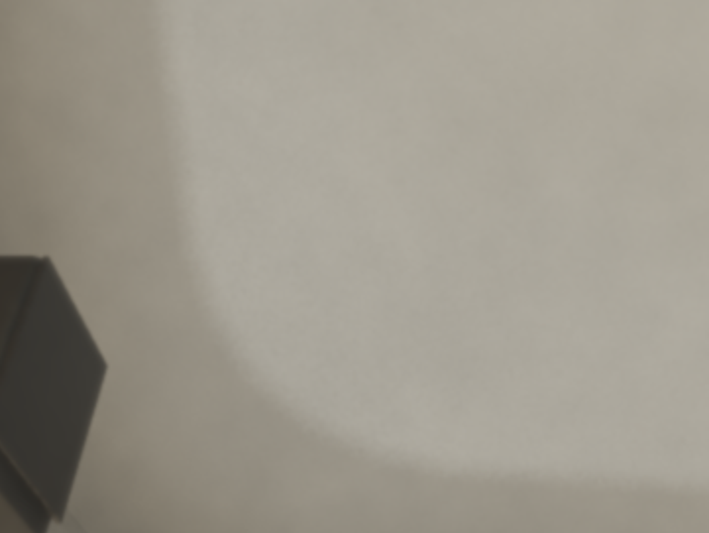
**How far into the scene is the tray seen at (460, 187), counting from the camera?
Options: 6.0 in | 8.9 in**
6.0 in

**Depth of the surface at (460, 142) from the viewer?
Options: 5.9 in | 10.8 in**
5.9 in

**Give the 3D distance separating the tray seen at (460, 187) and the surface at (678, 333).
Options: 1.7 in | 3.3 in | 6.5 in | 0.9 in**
1.7 in

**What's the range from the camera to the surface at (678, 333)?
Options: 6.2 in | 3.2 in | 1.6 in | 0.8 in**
6.2 in

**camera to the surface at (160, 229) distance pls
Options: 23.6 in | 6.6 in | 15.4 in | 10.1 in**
6.6 in

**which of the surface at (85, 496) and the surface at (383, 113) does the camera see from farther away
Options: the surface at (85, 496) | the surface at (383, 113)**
the surface at (85, 496)

